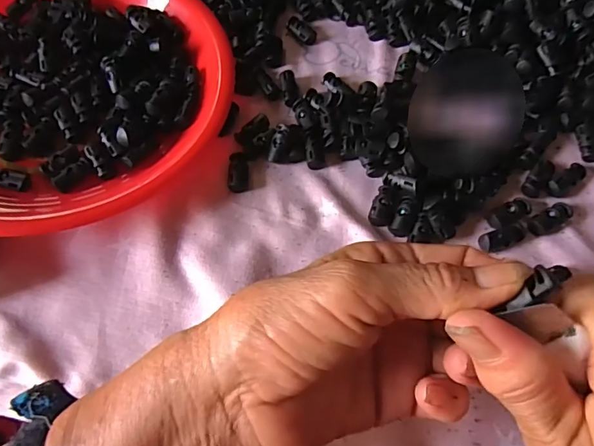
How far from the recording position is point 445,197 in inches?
12.43

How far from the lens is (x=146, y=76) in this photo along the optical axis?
34.2cm

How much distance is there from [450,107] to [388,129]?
5.5 cm

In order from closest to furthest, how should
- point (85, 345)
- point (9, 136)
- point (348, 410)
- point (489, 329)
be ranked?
point (489, 329) → point (348, 410) → point (85, 345) → point (9, 136)

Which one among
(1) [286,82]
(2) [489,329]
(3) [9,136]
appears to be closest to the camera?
(2) [489,329]

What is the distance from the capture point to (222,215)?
1.020 ft

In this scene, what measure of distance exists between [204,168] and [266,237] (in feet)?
0.21

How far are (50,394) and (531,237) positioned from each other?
0.953 feet

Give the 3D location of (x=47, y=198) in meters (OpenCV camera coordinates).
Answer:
(-0.164, -0.016, 0.295)

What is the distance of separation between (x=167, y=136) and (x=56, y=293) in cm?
12.8

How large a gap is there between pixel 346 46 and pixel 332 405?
0.29 meters

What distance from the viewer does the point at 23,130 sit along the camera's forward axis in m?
0.30

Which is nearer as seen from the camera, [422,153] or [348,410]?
[348,410]

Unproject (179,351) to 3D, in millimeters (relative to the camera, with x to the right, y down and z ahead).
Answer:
(-46, 49, 178)

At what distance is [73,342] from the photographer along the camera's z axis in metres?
0.27

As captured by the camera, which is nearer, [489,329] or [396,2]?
[489,329]

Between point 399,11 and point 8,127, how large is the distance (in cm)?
30.6

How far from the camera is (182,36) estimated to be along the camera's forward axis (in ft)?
1.19

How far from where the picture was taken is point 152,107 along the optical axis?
32.1 centimetres

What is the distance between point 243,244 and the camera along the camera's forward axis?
30.2 cm

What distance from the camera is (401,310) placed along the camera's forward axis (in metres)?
0.17

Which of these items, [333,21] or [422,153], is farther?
[333,21]

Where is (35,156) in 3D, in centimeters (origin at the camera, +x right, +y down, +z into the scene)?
(-17.7, -4.5, 30.2)
